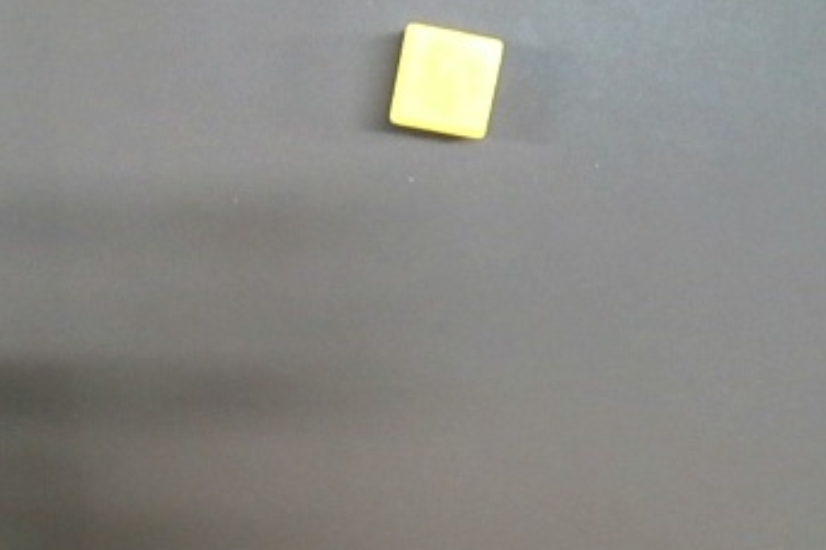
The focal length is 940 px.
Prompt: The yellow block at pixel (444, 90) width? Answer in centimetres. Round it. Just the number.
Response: 5

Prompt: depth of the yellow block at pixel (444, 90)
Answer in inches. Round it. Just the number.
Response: 19

